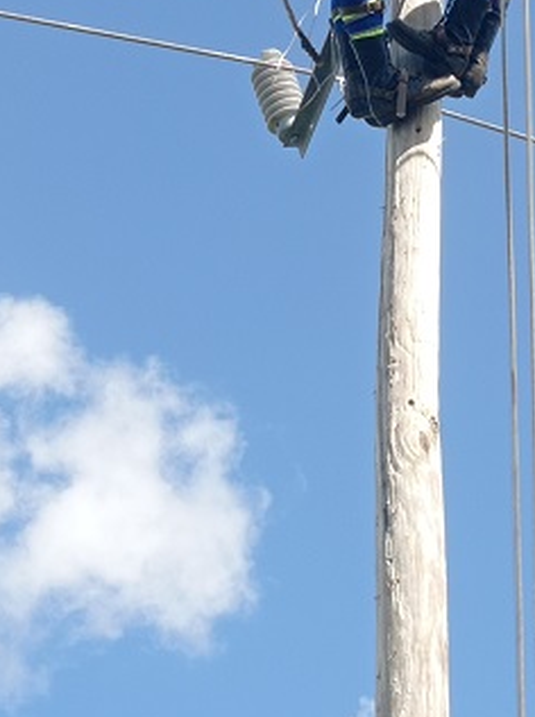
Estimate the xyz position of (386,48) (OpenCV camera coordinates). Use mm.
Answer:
(324, -846, 6370)

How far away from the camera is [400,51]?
641 centimetres

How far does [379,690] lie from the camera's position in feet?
17.3

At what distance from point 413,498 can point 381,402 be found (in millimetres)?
297

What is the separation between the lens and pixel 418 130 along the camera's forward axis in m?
6.26

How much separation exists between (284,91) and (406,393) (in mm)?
1798

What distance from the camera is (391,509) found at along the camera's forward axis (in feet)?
18.1

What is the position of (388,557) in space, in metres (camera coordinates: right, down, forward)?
(0.28, 0.46, 5.46)

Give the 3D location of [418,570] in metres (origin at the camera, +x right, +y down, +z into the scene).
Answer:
(0.35, 0.49, 5.42)

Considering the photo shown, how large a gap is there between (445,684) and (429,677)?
0.05 m

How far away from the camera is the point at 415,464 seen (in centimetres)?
558

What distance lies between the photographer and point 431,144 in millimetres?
6248

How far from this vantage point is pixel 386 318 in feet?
19.2

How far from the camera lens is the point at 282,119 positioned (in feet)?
23.7

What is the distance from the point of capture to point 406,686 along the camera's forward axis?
5.24m
